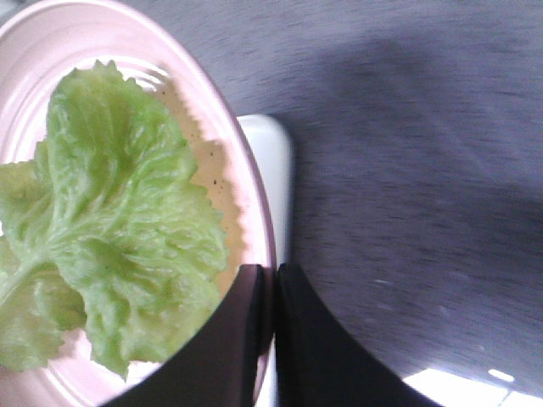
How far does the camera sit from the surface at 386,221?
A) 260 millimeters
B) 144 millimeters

A) 260 millimeters

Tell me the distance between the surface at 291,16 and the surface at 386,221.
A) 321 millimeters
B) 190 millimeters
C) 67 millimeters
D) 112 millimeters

B) 190 millimeters

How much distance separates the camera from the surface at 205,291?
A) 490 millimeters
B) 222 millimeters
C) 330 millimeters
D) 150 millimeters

D) 150 millimeters

